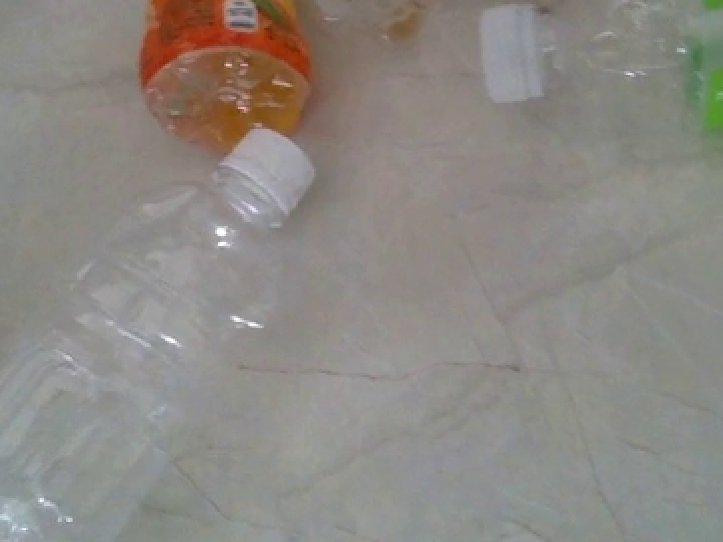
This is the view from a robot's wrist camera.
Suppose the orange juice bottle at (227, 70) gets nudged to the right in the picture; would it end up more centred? Yes.
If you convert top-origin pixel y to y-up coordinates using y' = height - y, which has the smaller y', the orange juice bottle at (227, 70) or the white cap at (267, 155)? The white cap.
